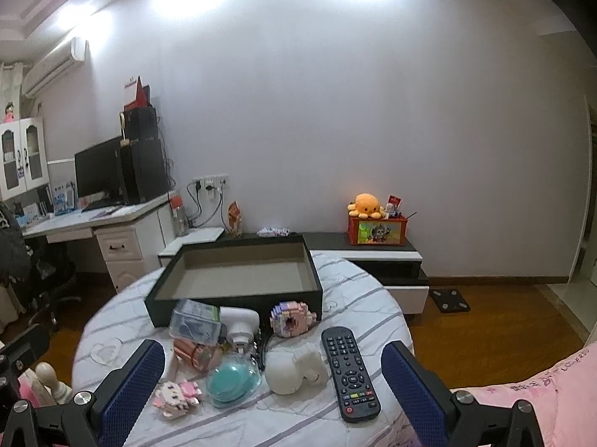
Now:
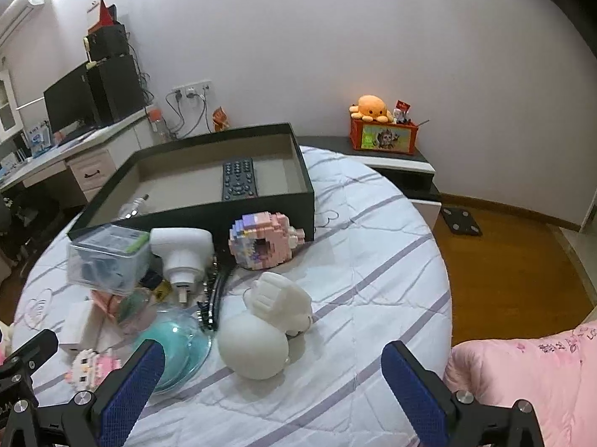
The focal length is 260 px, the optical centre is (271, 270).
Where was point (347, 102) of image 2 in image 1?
[345, 200]
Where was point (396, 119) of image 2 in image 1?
[389, 213]
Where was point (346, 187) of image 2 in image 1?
[342, 284]
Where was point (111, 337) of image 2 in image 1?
[185, 374]
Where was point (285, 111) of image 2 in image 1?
[291, 209]
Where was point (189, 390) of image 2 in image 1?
[249, 402]
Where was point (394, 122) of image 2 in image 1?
[386, 216]
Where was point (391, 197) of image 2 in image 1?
[373, 289]
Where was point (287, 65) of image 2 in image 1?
[294, 166]
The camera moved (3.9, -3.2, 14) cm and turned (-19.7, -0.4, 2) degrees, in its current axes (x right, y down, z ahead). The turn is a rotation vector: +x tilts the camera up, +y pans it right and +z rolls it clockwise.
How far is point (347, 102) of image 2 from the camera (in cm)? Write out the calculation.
In image 1: (345, 200)
Lens distortion: too large to triangulate
Depth by eye ≈ 113.4 cm
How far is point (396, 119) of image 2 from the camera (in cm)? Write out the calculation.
In image 1: (389, 213)
Lens distortion: too large to triangulate
Depth by eye ≈ 105.5 cm
